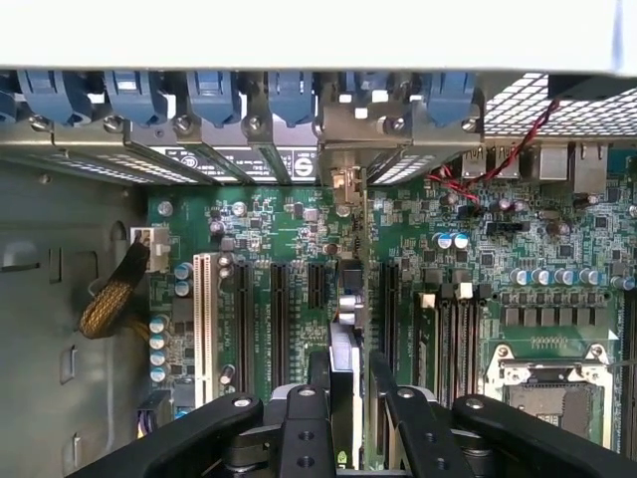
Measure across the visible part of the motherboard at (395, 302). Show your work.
Actual span ≈ 27.3 cm
Endpoints: (150, 305), (624, 300)
Span in pixels = √((624 − 150)² + (305 − 300)²) = 474 px
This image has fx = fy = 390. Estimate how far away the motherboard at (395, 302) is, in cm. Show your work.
Distance = focal length × actual span ÷ span in pixels = 390 × 27.3 ÷ 474 = 22.5 cm
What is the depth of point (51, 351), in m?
0.151
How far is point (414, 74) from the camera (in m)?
0.105
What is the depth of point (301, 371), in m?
0.224
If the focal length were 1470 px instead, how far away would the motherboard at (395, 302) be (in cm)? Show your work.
Distance = focal length × actual span ÷ span in pixels = 1470 × 27.3 ÷ 474 = 84.7 cm
